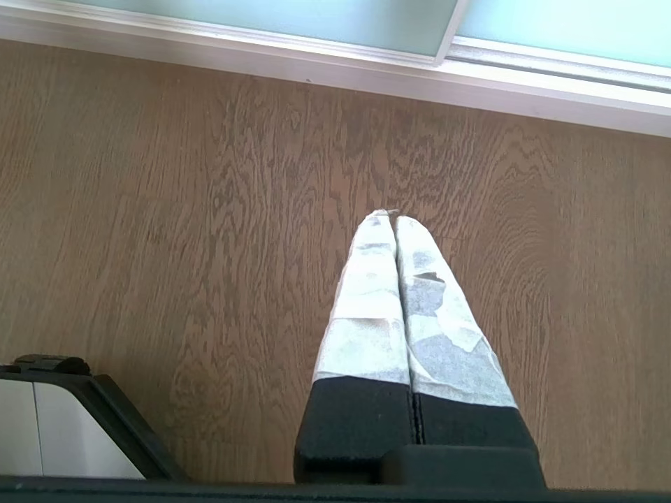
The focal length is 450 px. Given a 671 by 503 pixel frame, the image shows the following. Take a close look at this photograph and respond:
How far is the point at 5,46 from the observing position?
27.39 inches

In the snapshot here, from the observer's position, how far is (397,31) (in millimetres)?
576

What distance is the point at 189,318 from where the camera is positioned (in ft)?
2.047

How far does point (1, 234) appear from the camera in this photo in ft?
2.100

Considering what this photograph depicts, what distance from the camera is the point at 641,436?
1.968 feet

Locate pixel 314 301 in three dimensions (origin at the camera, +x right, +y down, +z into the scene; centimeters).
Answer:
(-2.9, 6.9, 63.1)

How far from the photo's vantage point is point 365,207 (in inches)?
26.02

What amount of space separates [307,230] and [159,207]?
0.216 meters

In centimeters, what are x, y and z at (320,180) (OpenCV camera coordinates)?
(-2.1, -10.5, 66.3)

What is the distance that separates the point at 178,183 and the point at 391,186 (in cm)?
31.1

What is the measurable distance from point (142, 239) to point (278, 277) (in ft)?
0.655

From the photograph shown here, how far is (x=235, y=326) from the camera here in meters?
0.622

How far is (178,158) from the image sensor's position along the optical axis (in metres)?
0.667

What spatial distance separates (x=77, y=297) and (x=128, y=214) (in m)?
0.134

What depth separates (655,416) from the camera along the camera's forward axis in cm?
60.5

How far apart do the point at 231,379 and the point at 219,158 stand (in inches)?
12.44

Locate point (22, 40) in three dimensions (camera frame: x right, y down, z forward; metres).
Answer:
(-0.478, -0.323, 0.698)

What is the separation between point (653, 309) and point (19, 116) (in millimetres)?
972
